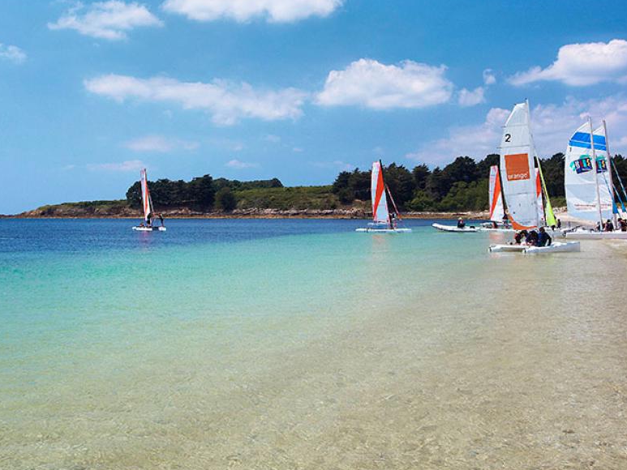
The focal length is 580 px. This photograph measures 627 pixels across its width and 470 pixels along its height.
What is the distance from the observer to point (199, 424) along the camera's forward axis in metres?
6.15

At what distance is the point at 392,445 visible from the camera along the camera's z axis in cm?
554

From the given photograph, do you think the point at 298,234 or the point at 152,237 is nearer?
the point at 152,237

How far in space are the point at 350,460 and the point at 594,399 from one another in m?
3.43

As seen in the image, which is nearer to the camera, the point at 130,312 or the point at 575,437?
the point at 575,437

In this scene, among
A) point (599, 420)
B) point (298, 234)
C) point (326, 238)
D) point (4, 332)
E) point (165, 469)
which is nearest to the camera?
point (165, 469)

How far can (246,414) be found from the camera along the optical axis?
6498mm

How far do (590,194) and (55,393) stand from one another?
4616 cm

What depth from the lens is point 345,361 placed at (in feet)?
29.9

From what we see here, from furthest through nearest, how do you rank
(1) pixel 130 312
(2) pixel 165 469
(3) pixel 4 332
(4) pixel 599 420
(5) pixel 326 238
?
(5) pixel 326 238 → (1) pixel 130 312 → (3) pixel 4 332 → (4) pixel 599 420 → (2) pixel 165 469

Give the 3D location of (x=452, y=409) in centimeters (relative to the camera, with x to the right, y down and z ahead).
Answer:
(150, 193, 662)

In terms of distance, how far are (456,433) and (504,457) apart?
0.67m

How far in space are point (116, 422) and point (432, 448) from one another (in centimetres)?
330

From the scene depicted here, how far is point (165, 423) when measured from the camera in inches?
242

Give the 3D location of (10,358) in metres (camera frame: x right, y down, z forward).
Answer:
(-5.05, 2.07, 9.16)

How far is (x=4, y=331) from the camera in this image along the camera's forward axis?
11546 mm

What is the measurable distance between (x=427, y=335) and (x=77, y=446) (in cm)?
716

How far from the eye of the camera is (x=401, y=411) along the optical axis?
21.6 feet

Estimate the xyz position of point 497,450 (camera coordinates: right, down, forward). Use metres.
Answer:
(1.62, 1.93, 5.41)

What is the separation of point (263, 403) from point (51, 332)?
666 cm

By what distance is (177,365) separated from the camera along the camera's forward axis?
8.85 meters

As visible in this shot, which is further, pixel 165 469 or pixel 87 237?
pixel 87 237

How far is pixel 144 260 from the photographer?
3313 centimetres
